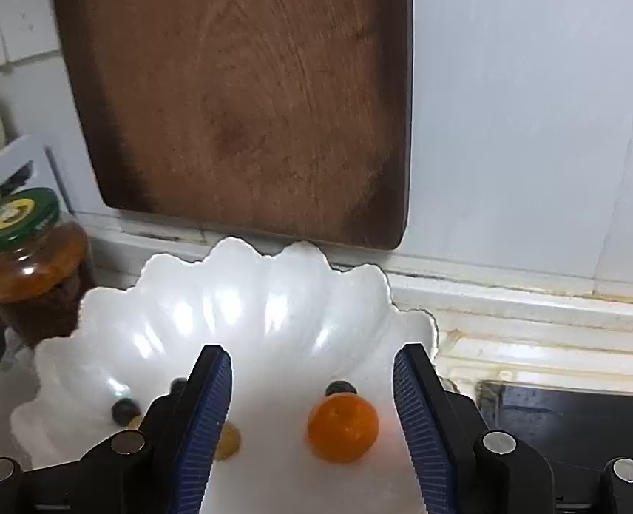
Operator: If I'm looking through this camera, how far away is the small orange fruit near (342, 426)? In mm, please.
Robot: ~264mm
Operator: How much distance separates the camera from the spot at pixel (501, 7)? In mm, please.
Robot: ~218mm
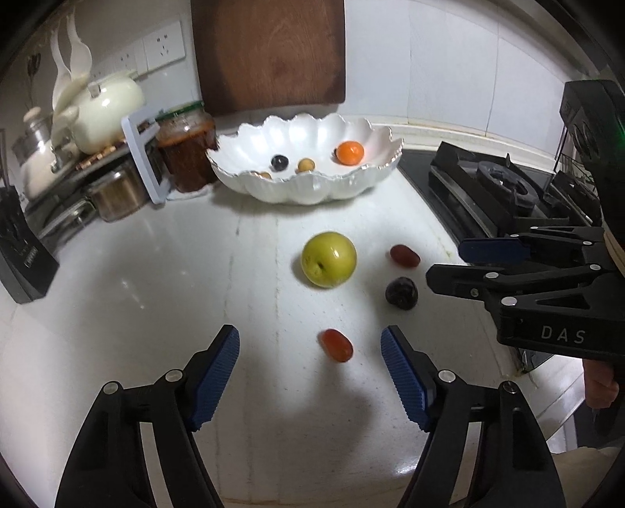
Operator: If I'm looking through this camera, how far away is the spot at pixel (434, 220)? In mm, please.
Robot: ~277mm
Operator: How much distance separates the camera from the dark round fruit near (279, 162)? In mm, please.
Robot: ~347mm
